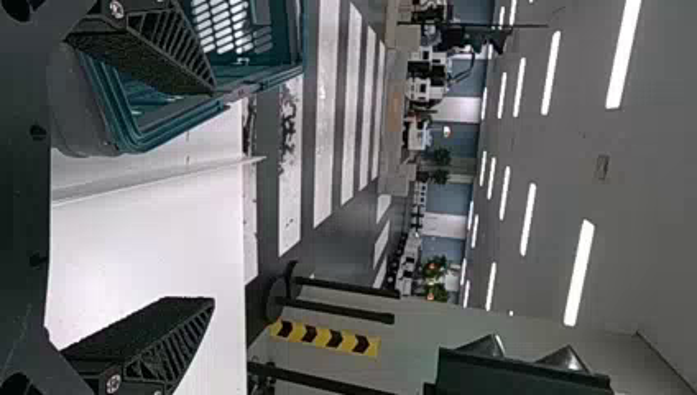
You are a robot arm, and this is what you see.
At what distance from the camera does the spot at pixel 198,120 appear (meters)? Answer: 0.259 m
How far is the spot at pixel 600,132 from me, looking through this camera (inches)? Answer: 145.0 in
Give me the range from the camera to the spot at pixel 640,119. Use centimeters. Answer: 297.8 cm
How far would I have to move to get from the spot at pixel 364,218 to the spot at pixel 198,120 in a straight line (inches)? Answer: 216.3 in
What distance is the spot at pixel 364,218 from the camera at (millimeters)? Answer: 5726 mm
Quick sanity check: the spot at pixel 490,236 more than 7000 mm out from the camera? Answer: yes
